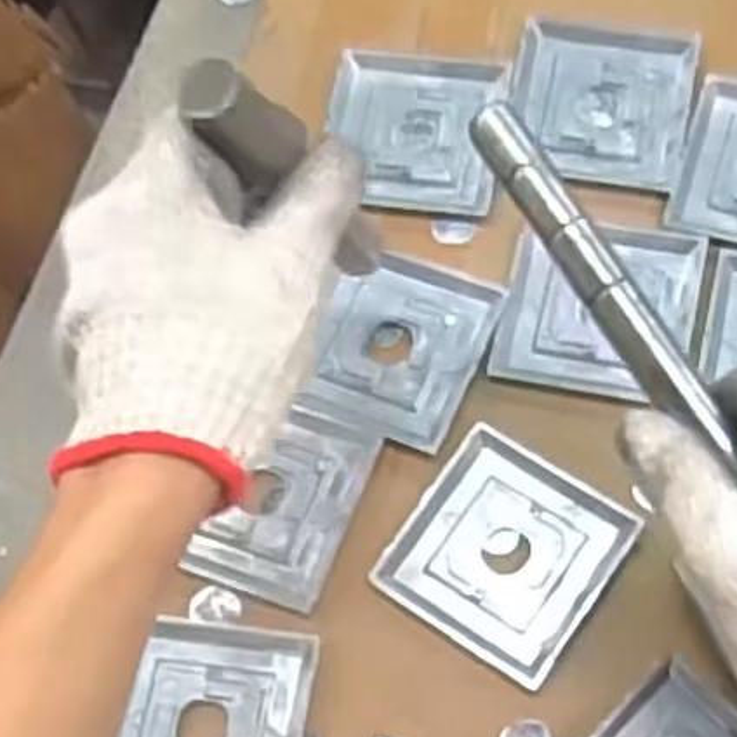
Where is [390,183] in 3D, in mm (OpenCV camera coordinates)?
(12, -91, 607)

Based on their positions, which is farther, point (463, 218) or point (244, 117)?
point (463, 218)

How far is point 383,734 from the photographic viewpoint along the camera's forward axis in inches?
19.41

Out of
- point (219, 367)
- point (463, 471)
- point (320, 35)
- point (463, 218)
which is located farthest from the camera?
point (320, 35)

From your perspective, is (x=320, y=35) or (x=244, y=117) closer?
(x=244, y=117)

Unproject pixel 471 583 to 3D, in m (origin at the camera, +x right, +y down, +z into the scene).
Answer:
(0.045, 0.095, 0.511)

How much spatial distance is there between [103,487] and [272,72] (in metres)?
0.33

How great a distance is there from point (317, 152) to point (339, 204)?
2.1 centimetres

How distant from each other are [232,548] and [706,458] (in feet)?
0.80

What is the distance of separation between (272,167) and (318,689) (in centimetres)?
21.9

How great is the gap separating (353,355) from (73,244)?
18.1 centimetres

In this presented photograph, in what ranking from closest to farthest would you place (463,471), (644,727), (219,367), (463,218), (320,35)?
(219,367) < (644,727) < (463,471) < (463,218) < (320,35)

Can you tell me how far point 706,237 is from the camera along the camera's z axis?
56.6 centimetres

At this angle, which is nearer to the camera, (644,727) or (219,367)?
(219,367)

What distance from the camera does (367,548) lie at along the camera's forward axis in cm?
52.5

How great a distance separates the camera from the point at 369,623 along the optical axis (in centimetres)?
51.1

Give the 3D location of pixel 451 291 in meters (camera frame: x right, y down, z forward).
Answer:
(0.040, -0.036, 0.575)

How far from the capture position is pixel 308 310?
41.4cm

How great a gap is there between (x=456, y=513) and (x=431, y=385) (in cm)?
6.4

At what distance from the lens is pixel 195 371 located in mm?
392

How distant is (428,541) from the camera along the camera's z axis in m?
0.52

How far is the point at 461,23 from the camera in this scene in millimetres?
648

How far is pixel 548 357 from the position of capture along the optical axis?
0.55m
